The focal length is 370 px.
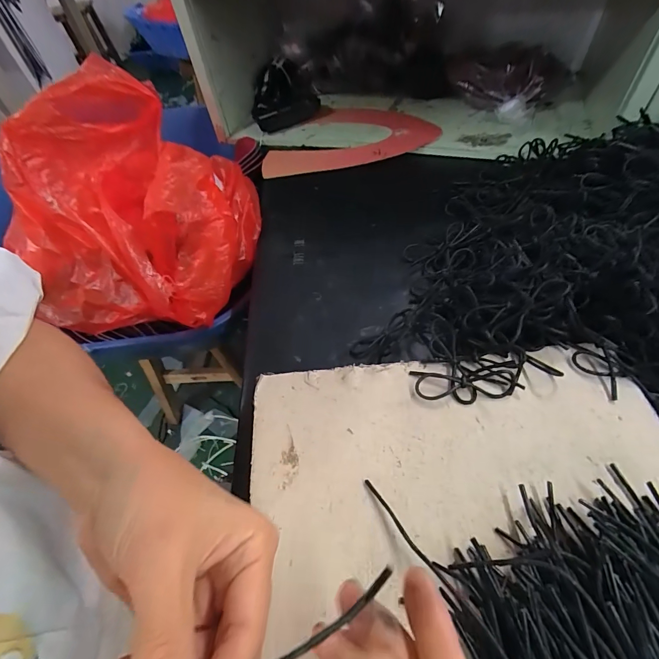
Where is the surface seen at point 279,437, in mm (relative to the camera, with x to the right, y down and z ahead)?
(-38, 81, 274)

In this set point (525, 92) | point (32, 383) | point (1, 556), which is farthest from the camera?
point (525, 92)

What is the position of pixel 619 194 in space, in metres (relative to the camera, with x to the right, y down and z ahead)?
(0.278, -0.130, 0.351)

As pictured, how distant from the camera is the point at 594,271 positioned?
300mm

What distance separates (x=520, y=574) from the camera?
0.638 ft

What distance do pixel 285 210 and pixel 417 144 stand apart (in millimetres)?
236

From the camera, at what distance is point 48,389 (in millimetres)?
230

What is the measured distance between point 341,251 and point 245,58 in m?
0.44

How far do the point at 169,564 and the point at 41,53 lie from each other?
2577mm

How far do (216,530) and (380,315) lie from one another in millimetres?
257

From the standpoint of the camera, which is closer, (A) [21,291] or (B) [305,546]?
(B) [305,546]

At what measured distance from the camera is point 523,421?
0.889ft

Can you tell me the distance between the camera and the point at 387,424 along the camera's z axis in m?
0.28

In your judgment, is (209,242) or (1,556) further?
(209,242)

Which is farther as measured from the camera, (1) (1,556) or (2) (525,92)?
(2) (525,92)

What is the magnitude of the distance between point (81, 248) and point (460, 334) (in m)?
0.43

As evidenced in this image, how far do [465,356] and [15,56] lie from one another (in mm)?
2472

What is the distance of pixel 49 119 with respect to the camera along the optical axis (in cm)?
40.4

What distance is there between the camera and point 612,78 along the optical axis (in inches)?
19.90

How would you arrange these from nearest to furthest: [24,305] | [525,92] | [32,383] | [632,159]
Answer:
1. [32,383]
2. [24,305]
3. [632,159]
4. [525,92]

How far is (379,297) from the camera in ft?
1.28

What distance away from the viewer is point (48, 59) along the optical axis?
5.977 feet

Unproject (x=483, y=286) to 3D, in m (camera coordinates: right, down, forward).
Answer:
(0.133, -0.037, 0.315)
